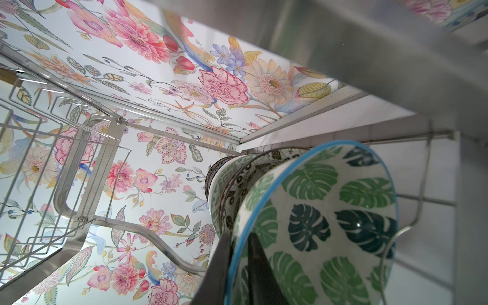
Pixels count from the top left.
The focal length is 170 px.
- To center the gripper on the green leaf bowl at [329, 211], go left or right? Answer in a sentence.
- In the photo, the green leaf bowl at [329, 211] is found to the right of the gripper.
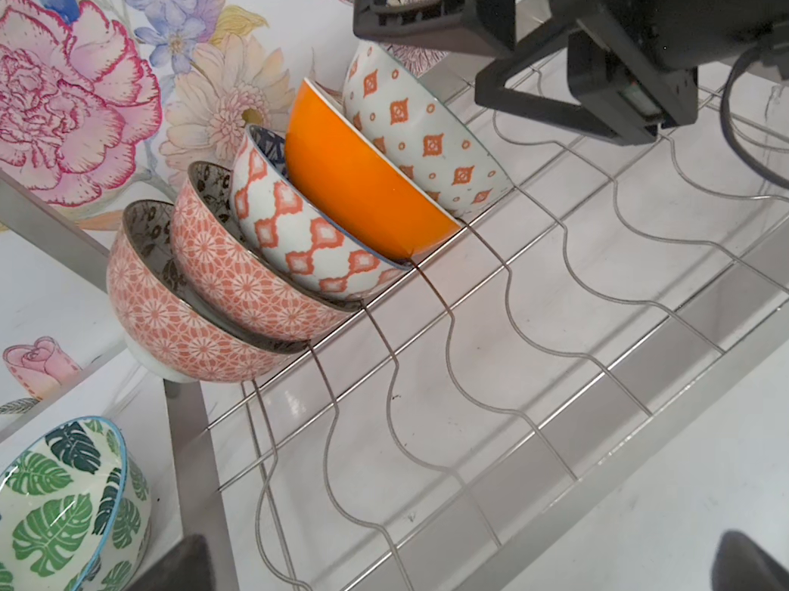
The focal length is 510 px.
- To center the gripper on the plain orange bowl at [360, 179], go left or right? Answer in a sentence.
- In the photo, the plain orange bowl at [360, 179] is found to the left of the gripper.
